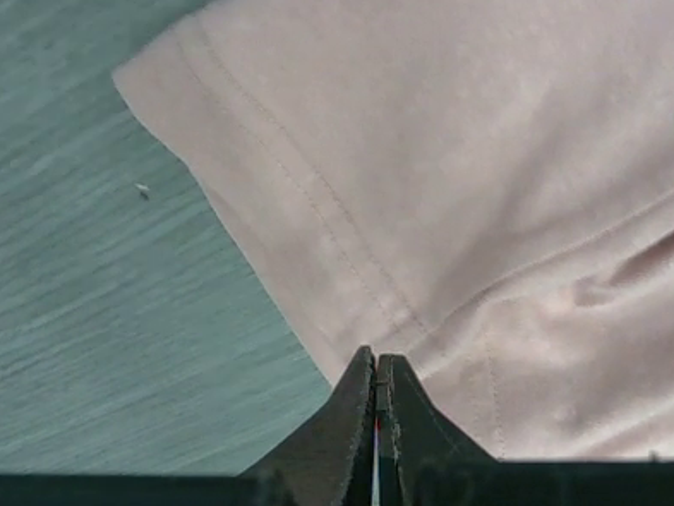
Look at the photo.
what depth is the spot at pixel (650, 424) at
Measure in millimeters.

It's roughly 182 millimeters from the lens.

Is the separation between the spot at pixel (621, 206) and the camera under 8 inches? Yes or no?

yes

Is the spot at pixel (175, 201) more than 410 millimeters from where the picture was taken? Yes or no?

no

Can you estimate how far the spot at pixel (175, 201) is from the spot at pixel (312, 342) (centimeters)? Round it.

Around 6 centimeters, point to point.

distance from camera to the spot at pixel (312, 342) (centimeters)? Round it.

Around 20 centimeters.

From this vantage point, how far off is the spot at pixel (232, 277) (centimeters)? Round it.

Around 20 centimeters.

